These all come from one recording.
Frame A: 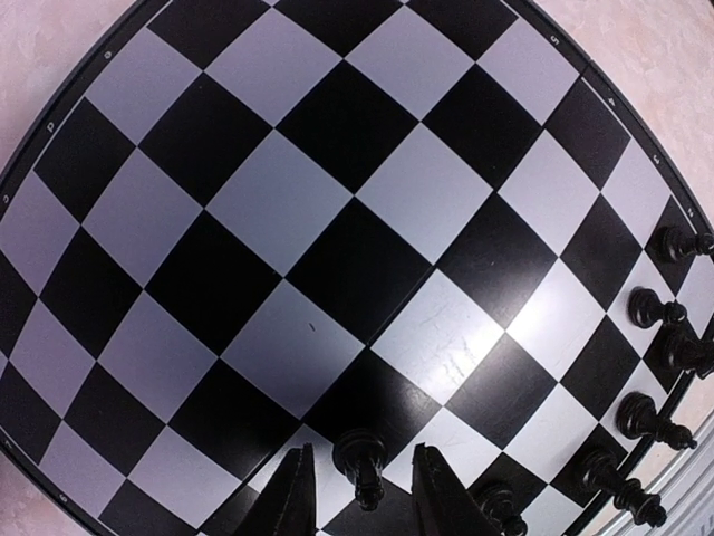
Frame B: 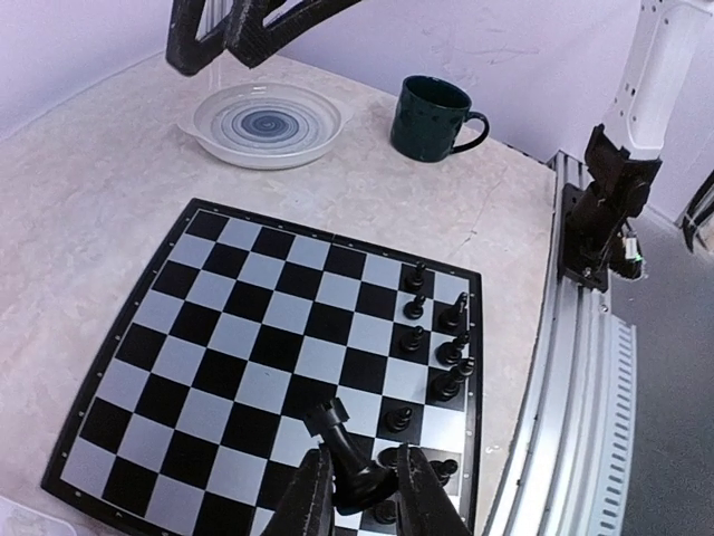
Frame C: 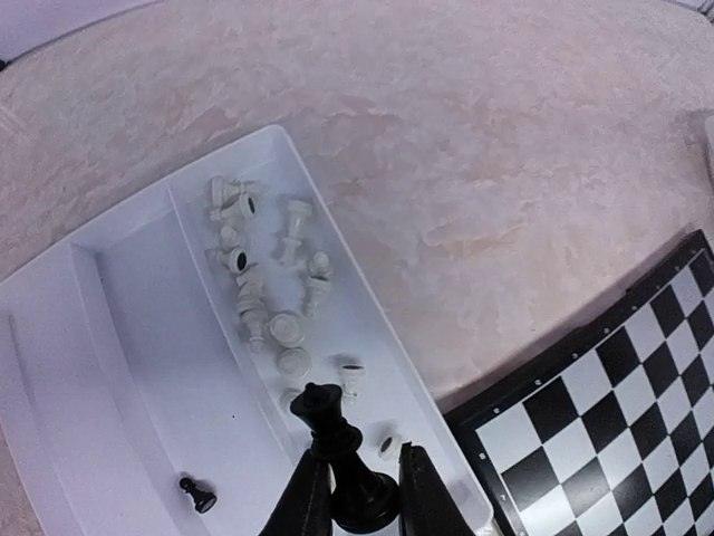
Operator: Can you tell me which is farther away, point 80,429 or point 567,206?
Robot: Point 567,206
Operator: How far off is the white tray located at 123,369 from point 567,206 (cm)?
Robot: ~33.4 cm
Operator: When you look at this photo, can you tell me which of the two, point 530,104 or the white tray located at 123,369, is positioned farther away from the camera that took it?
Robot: Point 530,104
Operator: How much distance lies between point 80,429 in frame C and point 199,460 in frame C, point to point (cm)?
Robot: ~9.3 cm
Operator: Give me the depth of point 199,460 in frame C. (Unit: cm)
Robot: ~21.0 cm
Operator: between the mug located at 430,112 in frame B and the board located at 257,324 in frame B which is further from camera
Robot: The mug
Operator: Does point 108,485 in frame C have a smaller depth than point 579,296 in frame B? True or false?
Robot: True
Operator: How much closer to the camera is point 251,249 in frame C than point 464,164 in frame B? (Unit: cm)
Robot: 25.9 cm
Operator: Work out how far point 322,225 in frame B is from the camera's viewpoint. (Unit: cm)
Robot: ~38.1 cm
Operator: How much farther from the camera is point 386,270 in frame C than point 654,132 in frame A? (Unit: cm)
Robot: 10.2 cm
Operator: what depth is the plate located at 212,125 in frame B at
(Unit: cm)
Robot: ~43.7 cm
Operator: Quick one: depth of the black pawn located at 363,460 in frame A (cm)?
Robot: ~10.4 cm
